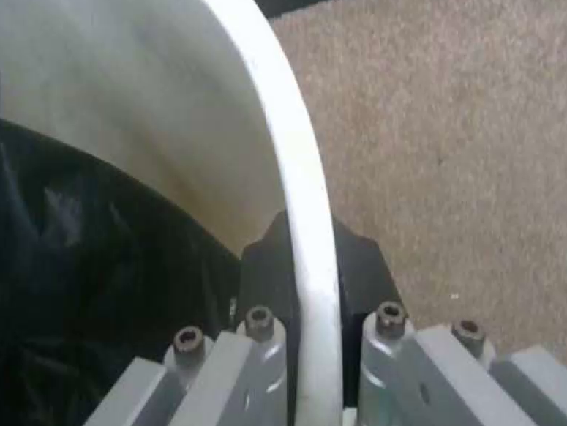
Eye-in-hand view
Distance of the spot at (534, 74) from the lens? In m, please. 0.370 m
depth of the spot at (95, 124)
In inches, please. 8.1 in
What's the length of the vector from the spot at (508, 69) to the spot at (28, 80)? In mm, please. 419 mm
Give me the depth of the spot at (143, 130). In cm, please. 20.7 cm
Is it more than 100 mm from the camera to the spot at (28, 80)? yes
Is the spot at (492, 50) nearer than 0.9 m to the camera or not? yes
